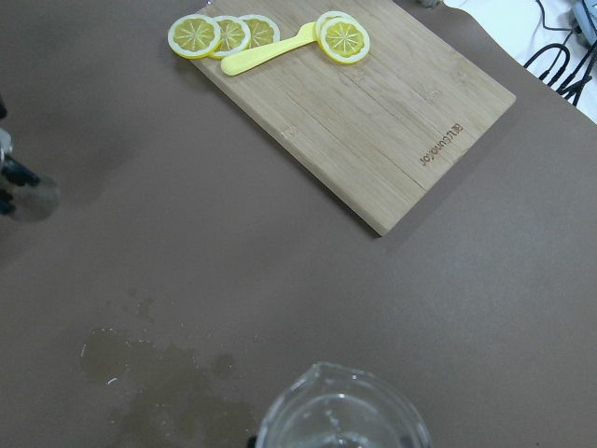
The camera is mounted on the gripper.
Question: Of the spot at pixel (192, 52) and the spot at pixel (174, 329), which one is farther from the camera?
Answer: The spot at pixel (192, 52) is more distant.

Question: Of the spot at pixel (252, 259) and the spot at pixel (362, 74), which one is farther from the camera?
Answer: The spot at pixel (362, 74) is more distant.

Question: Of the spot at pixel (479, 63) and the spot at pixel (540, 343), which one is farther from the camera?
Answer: The spot at pixel (479, 63) is more distant.

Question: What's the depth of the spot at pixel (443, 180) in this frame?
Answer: The depth is 46.5 centimeters.

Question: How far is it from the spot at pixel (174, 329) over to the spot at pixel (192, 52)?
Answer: ~28.8 centimeters

